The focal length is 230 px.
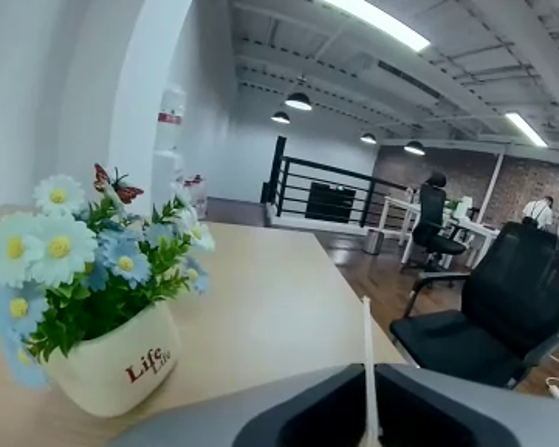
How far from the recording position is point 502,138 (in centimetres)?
278.1

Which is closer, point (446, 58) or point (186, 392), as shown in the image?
point (186, 392)

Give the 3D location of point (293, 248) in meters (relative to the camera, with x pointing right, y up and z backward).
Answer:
(0.032, -0.060, -0.571)

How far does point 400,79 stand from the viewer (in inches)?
111.84

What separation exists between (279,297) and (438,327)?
2.555 feet

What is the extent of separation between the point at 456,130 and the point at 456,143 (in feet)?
0.950

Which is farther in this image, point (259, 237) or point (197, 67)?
point (197, 67)

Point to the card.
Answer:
[366,353]

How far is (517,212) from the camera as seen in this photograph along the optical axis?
2557 mm

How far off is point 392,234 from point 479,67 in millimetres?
2551

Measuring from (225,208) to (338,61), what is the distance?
2.788m

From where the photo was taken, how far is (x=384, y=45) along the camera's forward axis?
7.440 feet

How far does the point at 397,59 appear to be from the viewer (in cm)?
233.9

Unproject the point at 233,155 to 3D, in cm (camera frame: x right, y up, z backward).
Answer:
(-91.8, 130.0, -464.5)

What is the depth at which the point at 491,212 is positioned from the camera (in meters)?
3.016

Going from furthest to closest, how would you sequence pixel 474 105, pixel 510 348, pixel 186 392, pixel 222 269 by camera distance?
pixel 474 105
pixel 510 348
pixel 222 269
pixel 186 392

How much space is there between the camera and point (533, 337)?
1.498ft

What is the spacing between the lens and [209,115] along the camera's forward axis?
10.560ft
